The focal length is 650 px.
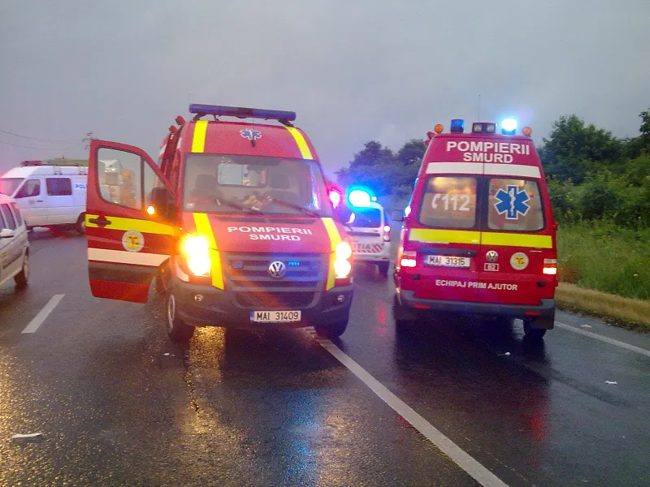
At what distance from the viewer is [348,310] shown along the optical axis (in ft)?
23.6

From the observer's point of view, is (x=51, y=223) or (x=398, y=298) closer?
(x=398, y=298)

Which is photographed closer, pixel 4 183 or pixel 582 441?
pixel 582 441

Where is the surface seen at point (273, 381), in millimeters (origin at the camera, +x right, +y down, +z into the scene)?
(-473, 1263, 5996)

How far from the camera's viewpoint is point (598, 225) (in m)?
19.1

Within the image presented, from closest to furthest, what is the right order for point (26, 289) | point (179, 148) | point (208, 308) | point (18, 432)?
point (18, 432), point (208, 308), point (179, 148), point (26, 289)

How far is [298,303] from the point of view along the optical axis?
22.2ft

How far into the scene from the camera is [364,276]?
14070 millimetres

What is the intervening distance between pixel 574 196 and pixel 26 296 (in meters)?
17.1

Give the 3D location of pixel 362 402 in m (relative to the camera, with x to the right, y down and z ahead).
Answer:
(0.32, 1.33, 5.47)

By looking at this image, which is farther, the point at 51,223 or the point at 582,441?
the point at 51,223

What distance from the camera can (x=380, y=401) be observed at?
5.50 meters

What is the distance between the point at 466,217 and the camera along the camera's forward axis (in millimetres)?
7617

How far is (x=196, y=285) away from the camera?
6.62 m

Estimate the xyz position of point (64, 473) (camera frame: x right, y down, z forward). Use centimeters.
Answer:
(-159, 141, 400)

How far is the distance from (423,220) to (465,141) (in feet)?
3.63

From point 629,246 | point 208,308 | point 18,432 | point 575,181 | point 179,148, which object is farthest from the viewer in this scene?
point 575,181

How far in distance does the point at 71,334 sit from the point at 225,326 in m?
2.32

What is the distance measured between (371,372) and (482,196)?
2.59m

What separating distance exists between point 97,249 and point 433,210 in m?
4.00

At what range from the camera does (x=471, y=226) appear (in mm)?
7566

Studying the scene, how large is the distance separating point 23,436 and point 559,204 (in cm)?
2053

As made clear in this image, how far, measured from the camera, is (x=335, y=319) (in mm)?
6992
